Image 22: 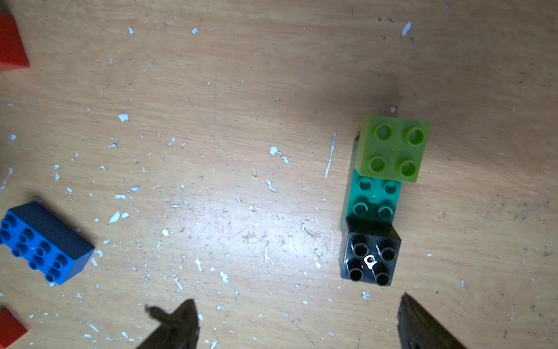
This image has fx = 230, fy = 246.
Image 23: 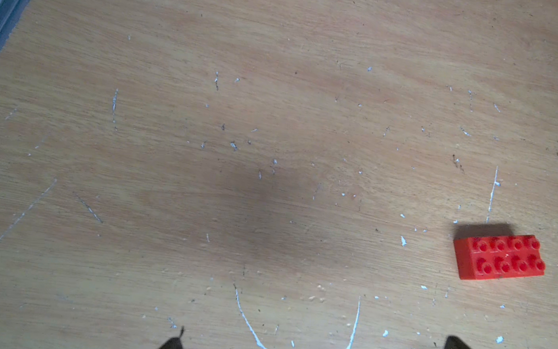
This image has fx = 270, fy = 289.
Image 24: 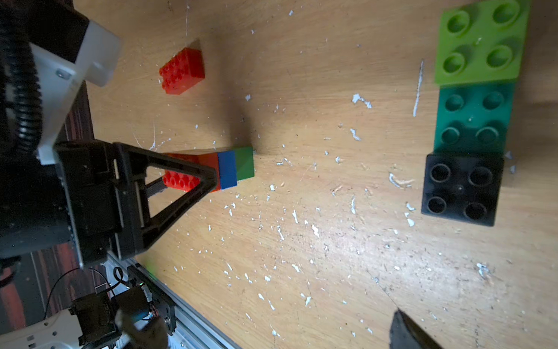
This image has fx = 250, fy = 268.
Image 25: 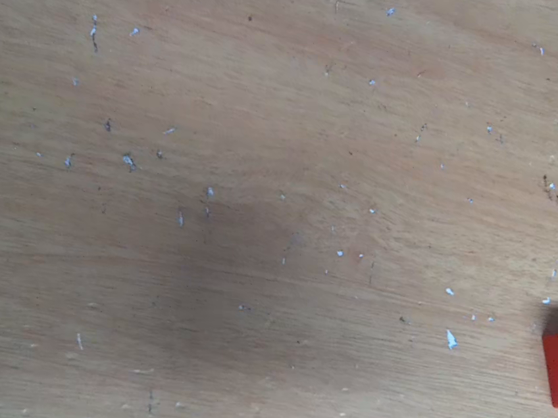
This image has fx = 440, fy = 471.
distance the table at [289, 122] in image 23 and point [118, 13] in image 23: 18.7 cm
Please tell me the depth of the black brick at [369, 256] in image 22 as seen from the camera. 13.4 cm
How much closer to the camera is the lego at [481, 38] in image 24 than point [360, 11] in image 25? 13.0 cm
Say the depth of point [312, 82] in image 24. 21.4 cm
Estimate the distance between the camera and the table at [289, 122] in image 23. 24.8 cm
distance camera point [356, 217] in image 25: 21.0 cm
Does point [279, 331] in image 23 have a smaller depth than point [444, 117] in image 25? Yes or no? Yes
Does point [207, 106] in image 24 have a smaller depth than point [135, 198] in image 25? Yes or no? No
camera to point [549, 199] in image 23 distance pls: 23.3 cm
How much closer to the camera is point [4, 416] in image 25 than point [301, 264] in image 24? 8.1 cm
